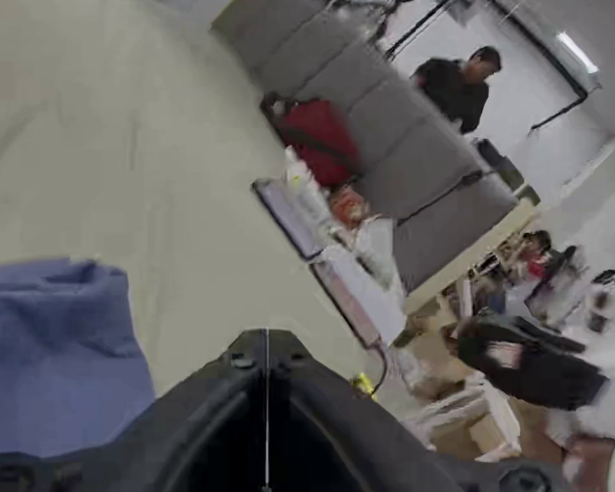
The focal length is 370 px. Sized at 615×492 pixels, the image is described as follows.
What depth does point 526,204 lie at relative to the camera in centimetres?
87.0

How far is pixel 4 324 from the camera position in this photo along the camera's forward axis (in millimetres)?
172

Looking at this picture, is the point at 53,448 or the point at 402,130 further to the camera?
the point at 402,130

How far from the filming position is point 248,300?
16.84 inches

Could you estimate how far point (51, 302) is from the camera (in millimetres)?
204

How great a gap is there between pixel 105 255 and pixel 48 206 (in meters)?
0.065

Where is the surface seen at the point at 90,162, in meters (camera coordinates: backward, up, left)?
(-0.326, 0.078, 0.220)

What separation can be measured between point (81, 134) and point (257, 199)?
13.00 inches

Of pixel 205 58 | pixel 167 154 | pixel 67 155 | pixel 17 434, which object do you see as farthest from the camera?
pixel 205 58

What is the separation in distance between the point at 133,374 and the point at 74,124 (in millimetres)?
273

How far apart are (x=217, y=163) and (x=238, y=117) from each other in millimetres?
267

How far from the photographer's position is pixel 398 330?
725 mm

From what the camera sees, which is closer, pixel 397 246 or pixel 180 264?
pixel 180 264

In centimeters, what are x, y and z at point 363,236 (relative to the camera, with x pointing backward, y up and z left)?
(-88.8, 2.0, -13.4)

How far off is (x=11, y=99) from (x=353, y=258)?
26.61 inches

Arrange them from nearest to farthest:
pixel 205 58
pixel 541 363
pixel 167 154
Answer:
pixel 541 363
pixel 167 154
pixel 205 58

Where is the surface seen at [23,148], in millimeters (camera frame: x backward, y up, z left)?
(-255, 76, 252)

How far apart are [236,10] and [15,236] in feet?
3.878

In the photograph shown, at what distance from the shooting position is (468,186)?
0.862m

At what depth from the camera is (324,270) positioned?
0.641m

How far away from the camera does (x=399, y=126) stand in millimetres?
914

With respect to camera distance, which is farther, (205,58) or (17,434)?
(205,58)

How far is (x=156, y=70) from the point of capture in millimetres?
593
